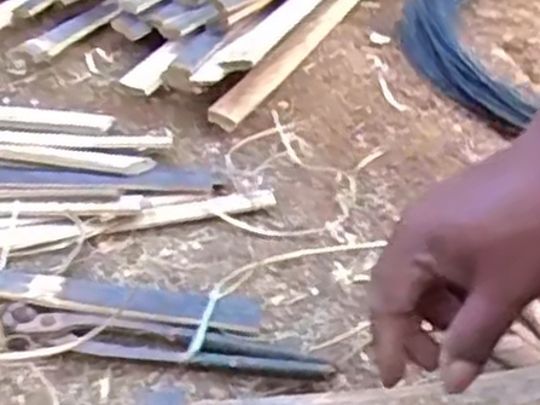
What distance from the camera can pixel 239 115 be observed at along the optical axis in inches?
30.17

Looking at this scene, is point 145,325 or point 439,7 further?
point 439,7

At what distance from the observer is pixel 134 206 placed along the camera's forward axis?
669mm

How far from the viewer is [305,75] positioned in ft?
2.745

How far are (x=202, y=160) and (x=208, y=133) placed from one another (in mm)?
31

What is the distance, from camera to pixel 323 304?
0.635m

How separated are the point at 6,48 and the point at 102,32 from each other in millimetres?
91

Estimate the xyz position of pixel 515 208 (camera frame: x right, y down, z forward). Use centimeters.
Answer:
(11.2, 0.3, 42.0)

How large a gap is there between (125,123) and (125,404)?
30.8 cm

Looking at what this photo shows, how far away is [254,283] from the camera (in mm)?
637

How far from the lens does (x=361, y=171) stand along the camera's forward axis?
770 millimetres

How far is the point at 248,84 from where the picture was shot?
0.776 meters

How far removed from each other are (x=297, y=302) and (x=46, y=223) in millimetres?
195

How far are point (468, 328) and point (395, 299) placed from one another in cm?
3.7

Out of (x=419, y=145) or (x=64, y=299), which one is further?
(x=419, y=145)

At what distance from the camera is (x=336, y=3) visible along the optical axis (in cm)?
90.9

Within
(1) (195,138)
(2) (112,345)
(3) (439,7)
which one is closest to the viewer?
(2) (112,345)

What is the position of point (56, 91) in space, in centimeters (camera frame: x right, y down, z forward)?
(-19.3, -9.9, 80.5)

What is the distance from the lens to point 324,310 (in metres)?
0.631

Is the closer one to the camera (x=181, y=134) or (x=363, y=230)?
(x=363, y=230)

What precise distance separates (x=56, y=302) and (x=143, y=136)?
8.10 inches

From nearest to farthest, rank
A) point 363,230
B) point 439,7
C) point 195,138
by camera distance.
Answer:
1. point 363,230
2. point 195,138
3. point 439,7

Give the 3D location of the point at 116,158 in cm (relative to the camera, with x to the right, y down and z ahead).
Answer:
(-12.1, -3.4, 70.1)
